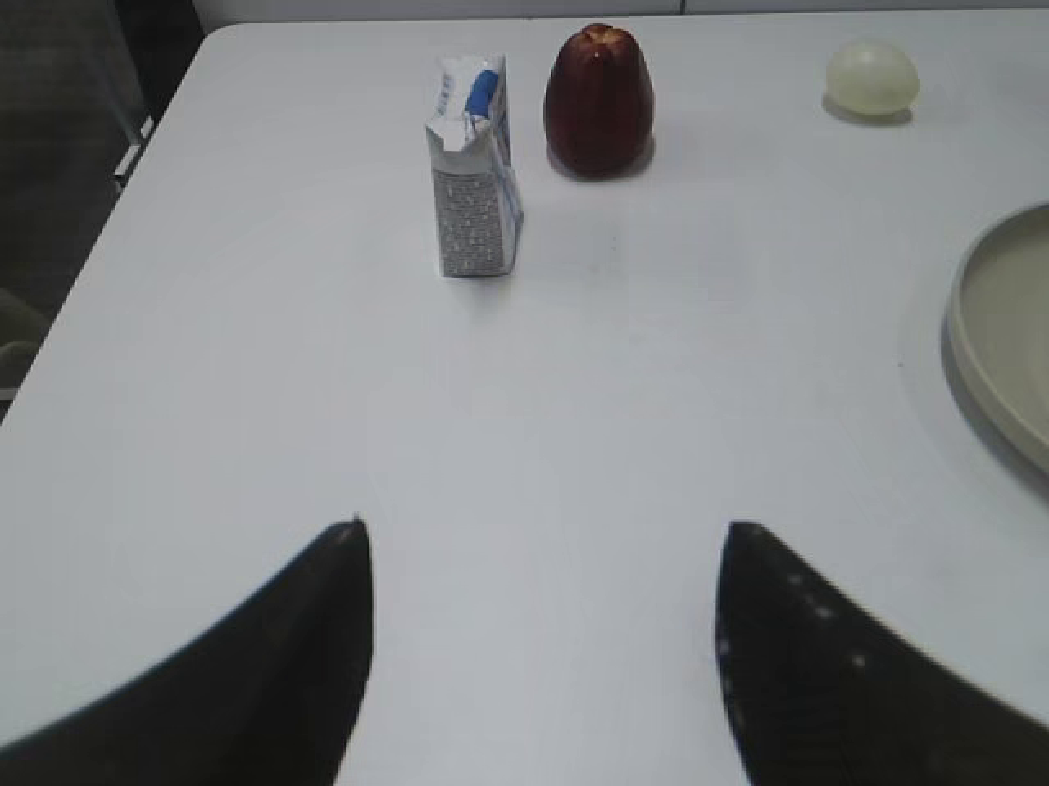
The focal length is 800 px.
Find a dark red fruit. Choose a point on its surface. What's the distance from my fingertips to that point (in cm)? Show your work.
Where the fingertips would meet: at (544, 587), depth ≈ 12.0 cm
Dark red fruit: at (599, 102), depth ≈ 47.2 cm
Forward = object depth - fingertip depth = 47.2 - 12.0 = 35.2 cm
Right of the fingertips ≈ 3.9 cm
Down from the fingertips ≈ -19.0 cm
Straight-line distance = √(forward² + right² + down²) = √(35.2² + 3.9² + (-19.0)²) = 40.2 cm
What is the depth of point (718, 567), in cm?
33.2
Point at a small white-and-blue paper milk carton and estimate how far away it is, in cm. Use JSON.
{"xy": [472, 172], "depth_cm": 39.6}
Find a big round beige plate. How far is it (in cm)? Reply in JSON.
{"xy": [1003, 336], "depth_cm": 40.4}
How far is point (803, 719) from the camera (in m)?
0.087
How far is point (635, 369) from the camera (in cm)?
40.4
